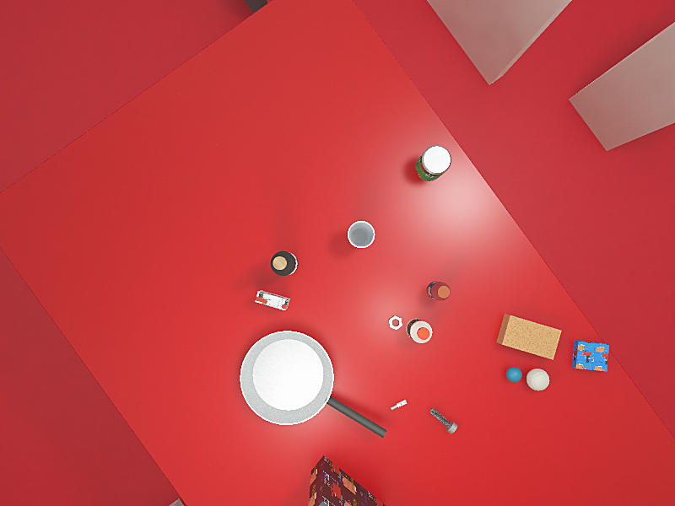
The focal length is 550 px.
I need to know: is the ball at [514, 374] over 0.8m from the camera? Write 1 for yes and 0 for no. 1
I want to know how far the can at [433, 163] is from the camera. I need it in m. 1.4
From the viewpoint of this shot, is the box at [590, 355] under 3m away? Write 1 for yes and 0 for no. 1
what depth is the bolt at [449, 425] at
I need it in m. 1.4
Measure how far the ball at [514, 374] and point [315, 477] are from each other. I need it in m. 0.6
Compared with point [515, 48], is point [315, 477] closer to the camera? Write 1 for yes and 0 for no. 1
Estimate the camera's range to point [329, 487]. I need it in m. 1.3
